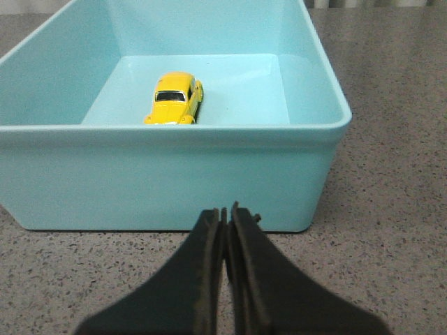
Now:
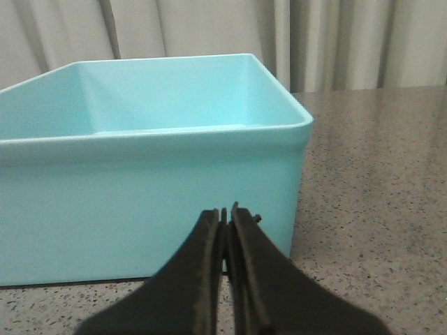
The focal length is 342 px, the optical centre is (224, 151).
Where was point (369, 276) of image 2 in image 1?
[382, 245]
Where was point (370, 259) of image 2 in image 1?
[386, 227]
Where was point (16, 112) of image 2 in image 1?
[48, 53]
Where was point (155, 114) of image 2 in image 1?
[182, 39]
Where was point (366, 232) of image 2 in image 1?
[386, 197]
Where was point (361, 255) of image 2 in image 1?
[378, 222]
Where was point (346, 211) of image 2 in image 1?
[370, 172]
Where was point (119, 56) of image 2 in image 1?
out of view
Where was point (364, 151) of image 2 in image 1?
[399, 97]
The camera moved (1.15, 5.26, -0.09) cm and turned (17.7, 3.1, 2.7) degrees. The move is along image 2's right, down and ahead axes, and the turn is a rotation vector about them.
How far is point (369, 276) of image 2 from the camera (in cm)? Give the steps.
Match in image 1: (382, 245)
Lens distortion: small
Without the rotation = (382, 245) rotated by (-17.7, -3.1, -2.7) degrees = (388, 361)
Disparity in y = 361 - 276 = 85 px
Pixels from centre = 361 - 151 = 210 px
Depth = (focal length · move down - pixels from centre · move ahead) / disparity = (342 · 5.26 - 210 · (-0.09)) / 85 = (1798.92 - (-18.9)) / 85 = 1817.82 / 85 = 21.4 cm
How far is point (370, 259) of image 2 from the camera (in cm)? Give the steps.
Match in image 1: (386, 227)
Lens distortion: small
Without the rotation = (386, 227) rotated by (-17.7, -3.1, -2.7) degrees = (388, 338)
Disparity in y = 338 - 259 = 79 px
Pixels from centre = 338 - 151 = 187 px
Depth = (focal length · move down - pixels from centre · move ahead) / disparity = (342 · 5.26 - 187 · (-0.09)) / 79 = (1798.92 - (-16.83)) / 79 = 1815.75 / 79 = 23.0 cm
